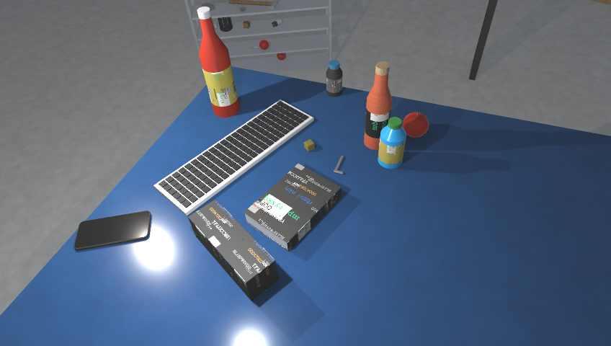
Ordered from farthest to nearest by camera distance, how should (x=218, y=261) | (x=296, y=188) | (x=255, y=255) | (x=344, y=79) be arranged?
(x=344, y=79) → (x=296, y=188) → (x=218, y=261) → (x=255, y=255)

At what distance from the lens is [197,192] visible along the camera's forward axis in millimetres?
1003

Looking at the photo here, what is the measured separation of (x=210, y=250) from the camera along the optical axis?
2.904 feet

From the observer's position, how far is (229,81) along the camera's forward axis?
3.730 feet

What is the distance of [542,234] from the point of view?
893 mm

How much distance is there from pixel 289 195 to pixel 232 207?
0.456 ft

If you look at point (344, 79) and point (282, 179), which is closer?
point (282, 179)

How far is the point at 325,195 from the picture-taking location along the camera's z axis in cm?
95.1

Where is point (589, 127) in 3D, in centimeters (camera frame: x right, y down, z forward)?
(164.2, -26.0, 246.1)

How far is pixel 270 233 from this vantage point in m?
0.908

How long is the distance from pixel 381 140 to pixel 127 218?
610 millimetres

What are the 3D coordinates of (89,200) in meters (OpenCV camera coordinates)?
(-1.155, 0.145, 2.280)

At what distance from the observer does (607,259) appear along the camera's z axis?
2.773 feet

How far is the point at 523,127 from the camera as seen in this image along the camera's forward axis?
1.119 meters

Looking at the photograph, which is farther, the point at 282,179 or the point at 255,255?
the point at 282,179

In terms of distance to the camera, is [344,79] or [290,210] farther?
[344,79]

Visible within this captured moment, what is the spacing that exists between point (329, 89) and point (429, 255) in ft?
1.895

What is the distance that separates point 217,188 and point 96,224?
0.916 ft

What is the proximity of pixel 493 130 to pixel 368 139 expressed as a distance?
338 millimetres

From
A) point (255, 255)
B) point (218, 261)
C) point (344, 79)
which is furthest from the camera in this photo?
point (344, 79)

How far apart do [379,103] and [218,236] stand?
0.469 metres

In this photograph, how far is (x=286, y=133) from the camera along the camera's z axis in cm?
112.7

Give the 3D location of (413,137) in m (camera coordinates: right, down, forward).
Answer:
(0.280, -0.092, 1.101)
